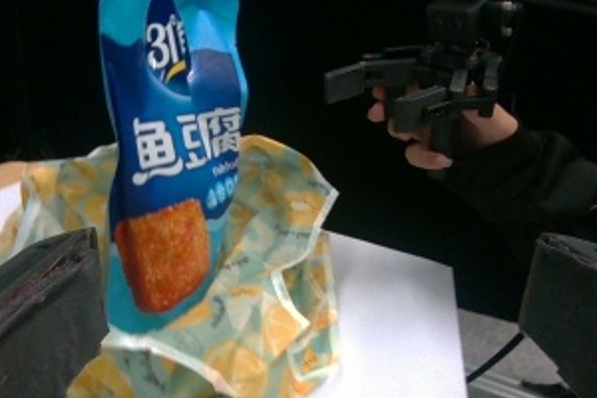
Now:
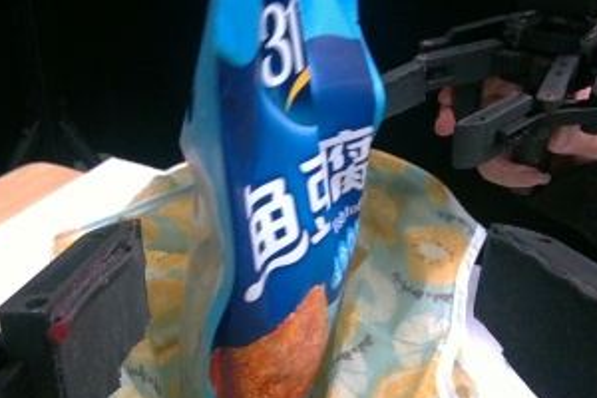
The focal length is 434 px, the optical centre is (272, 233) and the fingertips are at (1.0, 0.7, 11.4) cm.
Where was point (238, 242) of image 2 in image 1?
[123, 144]
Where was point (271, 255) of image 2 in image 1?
[154, 165]
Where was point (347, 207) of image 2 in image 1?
[226, 163]
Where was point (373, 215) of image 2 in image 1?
[267, 189]
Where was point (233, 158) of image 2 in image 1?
[123, 98]
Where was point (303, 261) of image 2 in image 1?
[179, 177]
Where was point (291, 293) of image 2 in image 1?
[170, 193]
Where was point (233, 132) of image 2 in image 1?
[122, 81]
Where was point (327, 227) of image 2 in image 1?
[200, 162]
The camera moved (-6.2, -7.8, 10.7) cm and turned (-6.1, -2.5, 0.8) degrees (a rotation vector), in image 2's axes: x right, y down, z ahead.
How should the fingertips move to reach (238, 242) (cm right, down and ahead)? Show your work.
Match in image 1: (123, 144)
Lens distortion: small
Without the rotation = (123, 144) rotated by (6.1, 2.5, -0.8) degrees = (139, 98)
Disparity in y = 98 - 242 = -144 px
Pixels from centre = 98 - 233 = -135 px
Depth = (focal length × move down - pixels from centre × move ahead) / disparity = (434 × (-7.8) - (-135) × 10.7) / (-144) = (-3385.2 - (-1444.5)) / (-144) = -1940.7 / (-144) = 13.5 cm
Right of the camera = (x - centre x) × depth / focal length = (238 - 272) × 13.5 / 434 = -1.1 cm
Down from the camera = (y - centre y) × depth / focal length = (242 - 233) × 13.5 / 434 = 0.3 cm
From the fingertips = (right, down, depth) - fingertips = (-1.1, 0.3, 13.5) - (1.0, 0.7, 11.4) = (-2.1, -0.4, 2.1) cm
Between the fingers? no
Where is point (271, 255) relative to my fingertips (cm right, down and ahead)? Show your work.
Match in image 1: (154, 165)
Lens distortion: small
Without the rotation = (154, 165) rotated by (6.1, 2.5, -0.8) degrees = (170, 119)
Disparity in y = 119 - 255 = -136 px
Pixels from centre = 119 - 233 = -114 px
Depth = (focal length × move down - pixels from centre × move ahead) / disparity = (434 × (-7.8) - (-114) × 10.7) / (-136) = (-3385.2 - (-1219.8)) / (-136) = -2165.4 / (-136) = 15.9 cm
Right of the camera = (x - centre x) × depth / focal length = (271 - 272) × 15.9 / 434 = 0.0 cm
Down from the camera = (y - centre y) × depth / focal length = (255 - 233) × 15.9 / 434 = 0.8 cm
From the fingertips = (right, down, depth) - fingertips = (0.0, 0.8, 15.9) - (1.0, 0.7, 11.4) = (-1.0, 0.1, 4.5) cm
Between the fingers? no
